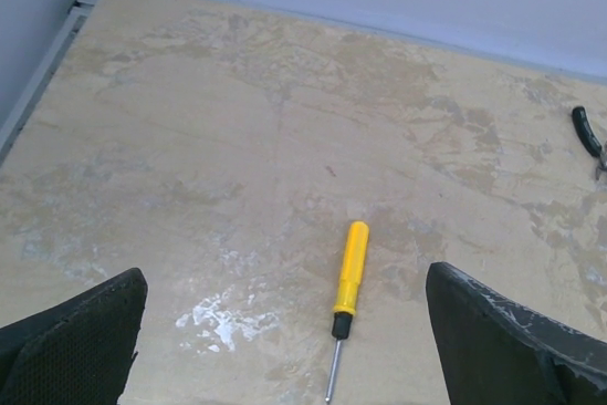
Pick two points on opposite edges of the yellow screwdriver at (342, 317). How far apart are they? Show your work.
Actual size ≈ 14.5 cm
Endpoints: (328, 404), (359, 221)
Apparent size = √((359 − 328)² + (404 − 221)²) = 186 px
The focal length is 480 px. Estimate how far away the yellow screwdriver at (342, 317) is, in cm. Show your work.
Distance = focal length × actual size ÷ apparent size = 480 × 14.5 ÷ 186 = 37.4 cm
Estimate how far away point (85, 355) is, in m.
0.106
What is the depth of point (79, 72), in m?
0.466
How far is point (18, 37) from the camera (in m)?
0.465
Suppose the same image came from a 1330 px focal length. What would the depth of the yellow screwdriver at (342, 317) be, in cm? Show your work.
Distance = focal length × actual size ÷ apparent size = 1330 × 14.5 ÷ 186 = 103.7 cm
